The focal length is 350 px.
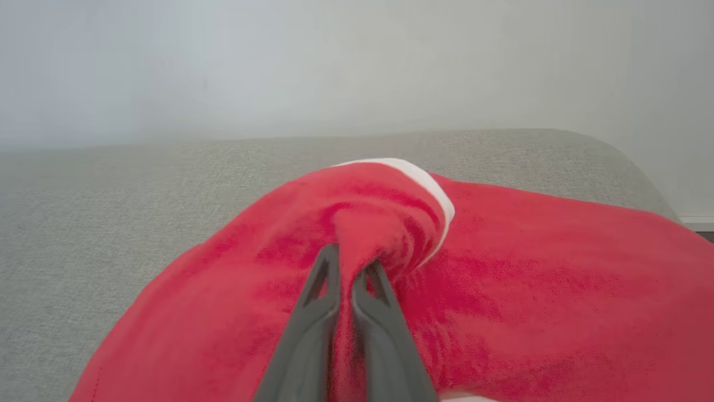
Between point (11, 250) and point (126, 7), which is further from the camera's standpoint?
point (126, 7)

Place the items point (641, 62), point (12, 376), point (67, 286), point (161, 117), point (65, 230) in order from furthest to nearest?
point (161, 117)
point (641, 62)
point (65, 230)
point (67, 286)
point (12, 376)

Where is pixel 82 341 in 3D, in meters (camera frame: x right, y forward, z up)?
(-0.184, 0.222, -0.093)

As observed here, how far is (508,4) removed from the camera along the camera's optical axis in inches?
15.55

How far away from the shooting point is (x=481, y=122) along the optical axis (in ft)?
1.571

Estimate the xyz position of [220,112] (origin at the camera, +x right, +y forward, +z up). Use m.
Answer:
(-0.193, 0.512, 0.124)

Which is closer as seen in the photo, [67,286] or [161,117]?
[67,286]

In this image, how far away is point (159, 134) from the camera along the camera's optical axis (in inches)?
21.42

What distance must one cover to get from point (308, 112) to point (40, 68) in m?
0.379

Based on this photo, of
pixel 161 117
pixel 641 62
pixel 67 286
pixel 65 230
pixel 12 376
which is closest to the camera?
pixel 12 376

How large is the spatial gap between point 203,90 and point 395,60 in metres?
0.258

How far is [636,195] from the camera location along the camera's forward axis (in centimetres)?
29.1

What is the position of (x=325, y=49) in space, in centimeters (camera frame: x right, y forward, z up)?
(-3.8, 44.5, 18.1)

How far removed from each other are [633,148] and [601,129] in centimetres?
6.1

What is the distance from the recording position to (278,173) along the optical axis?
1.178 feet

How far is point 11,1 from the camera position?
445 mm

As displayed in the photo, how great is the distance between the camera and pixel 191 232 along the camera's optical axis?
0.974ft

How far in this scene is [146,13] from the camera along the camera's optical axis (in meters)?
0.441

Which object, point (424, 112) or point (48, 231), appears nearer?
point (48, 231)

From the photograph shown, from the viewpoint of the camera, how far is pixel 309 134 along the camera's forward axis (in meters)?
0.517

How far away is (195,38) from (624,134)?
56.3 cm

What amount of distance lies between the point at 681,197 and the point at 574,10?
34.7 cm

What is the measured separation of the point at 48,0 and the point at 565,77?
63.2cm
